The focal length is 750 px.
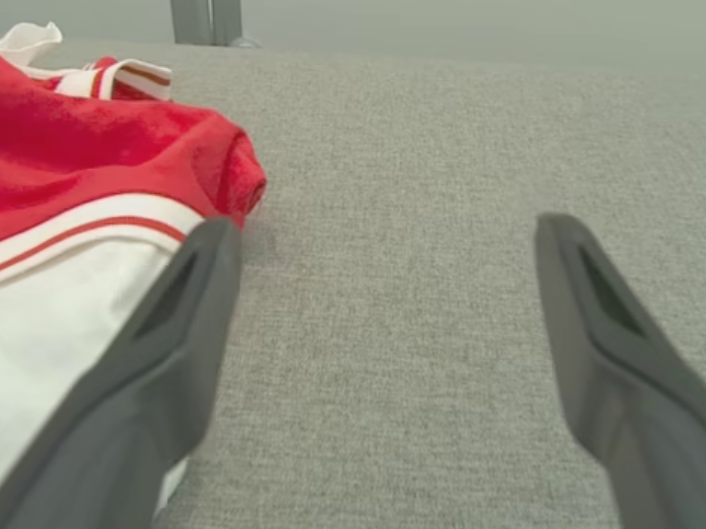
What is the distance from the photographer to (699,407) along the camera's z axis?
76 mm

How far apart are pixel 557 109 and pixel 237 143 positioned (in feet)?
0.697

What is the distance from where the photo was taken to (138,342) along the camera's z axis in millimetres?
85

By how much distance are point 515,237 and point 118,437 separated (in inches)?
9.80

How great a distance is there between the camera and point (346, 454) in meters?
0.224

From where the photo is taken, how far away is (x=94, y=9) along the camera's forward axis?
748 millimetres

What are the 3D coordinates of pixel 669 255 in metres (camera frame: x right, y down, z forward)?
(0.128, -0.004, 0.302)

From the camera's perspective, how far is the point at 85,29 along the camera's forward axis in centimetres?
76.1

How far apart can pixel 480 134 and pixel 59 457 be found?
324 mm

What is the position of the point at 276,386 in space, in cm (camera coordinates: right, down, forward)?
(-2.4, 3.8, 24.1)

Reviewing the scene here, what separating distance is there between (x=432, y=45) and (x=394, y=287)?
544 mm

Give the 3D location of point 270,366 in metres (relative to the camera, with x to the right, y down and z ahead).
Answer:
(-0.026, 0.033, 0.246)

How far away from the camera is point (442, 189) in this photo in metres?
0.328

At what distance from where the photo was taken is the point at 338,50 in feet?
2.536

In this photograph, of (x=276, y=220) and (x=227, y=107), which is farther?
(x=227, y=107)

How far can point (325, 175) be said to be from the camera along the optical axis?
330 millimetres

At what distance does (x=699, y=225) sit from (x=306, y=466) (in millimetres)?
204

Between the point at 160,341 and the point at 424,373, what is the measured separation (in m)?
0.171

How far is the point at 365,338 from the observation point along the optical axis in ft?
0.844
